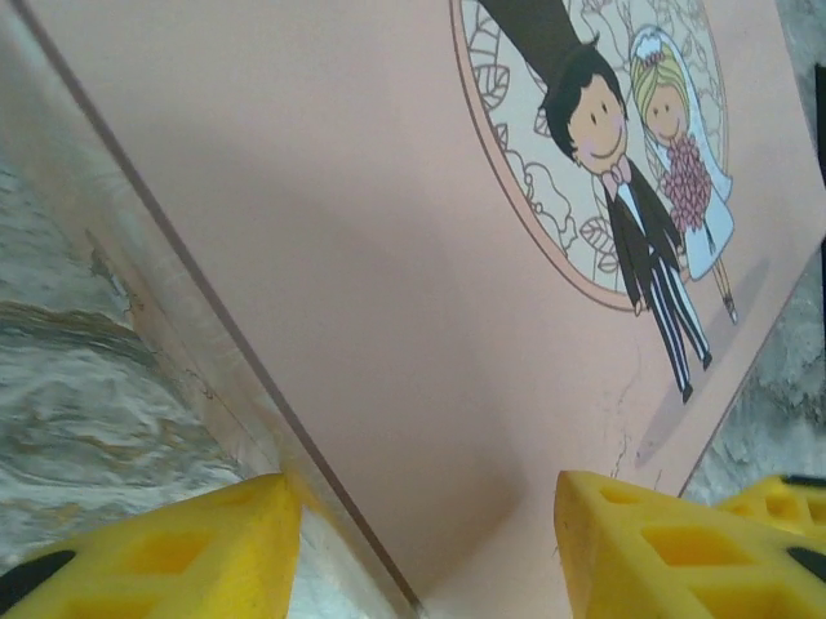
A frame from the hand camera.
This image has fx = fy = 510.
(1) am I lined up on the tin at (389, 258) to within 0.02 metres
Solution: no
